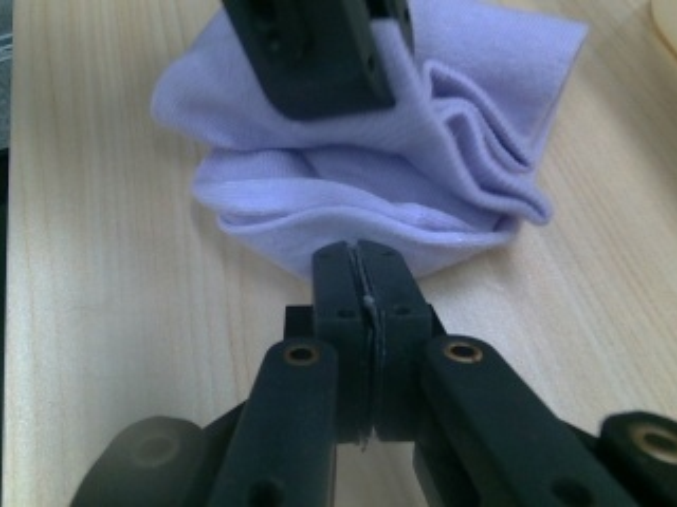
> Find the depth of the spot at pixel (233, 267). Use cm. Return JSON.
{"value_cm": 12.4}
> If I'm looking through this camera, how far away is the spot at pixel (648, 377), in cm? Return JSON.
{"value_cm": 10.8}
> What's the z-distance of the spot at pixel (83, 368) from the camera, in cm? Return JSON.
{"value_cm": 11.3}
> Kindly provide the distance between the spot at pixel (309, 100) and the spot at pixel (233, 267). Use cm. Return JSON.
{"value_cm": 5.6}
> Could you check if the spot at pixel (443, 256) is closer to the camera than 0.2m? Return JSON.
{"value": true}
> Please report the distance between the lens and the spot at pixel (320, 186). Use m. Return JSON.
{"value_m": 0.094}
